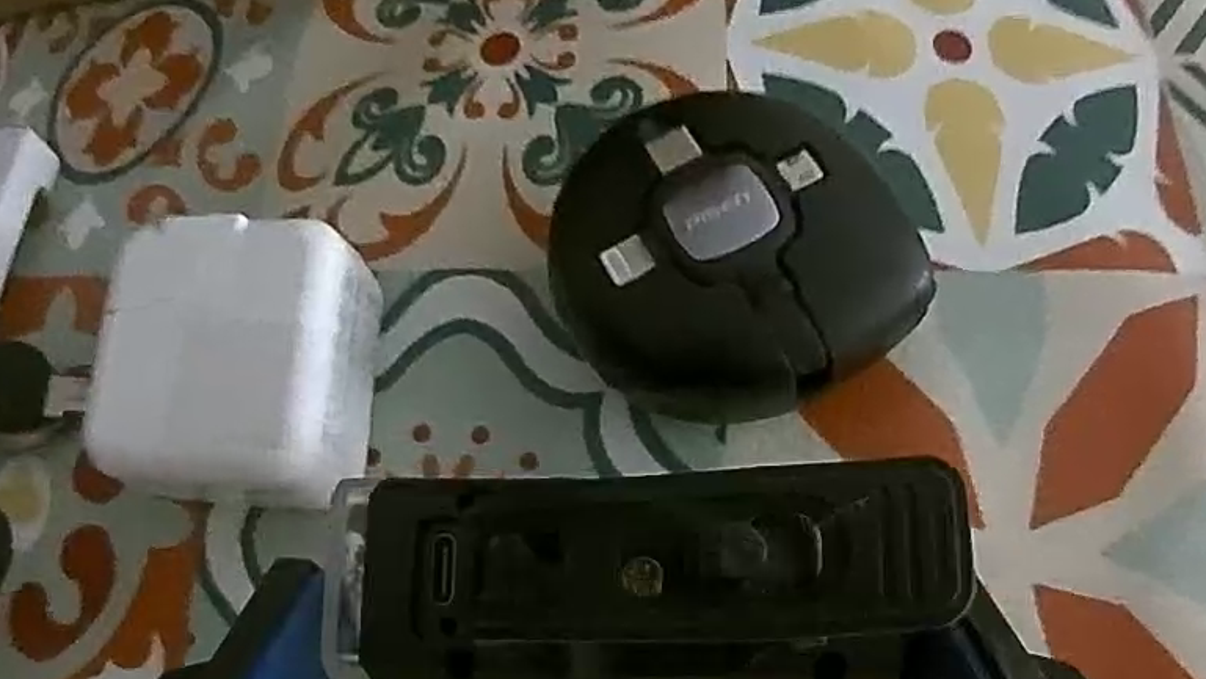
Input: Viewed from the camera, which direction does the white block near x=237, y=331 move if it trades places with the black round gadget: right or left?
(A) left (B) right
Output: (B)
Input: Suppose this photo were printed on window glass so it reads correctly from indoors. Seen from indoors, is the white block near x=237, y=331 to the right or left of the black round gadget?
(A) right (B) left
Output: (B)
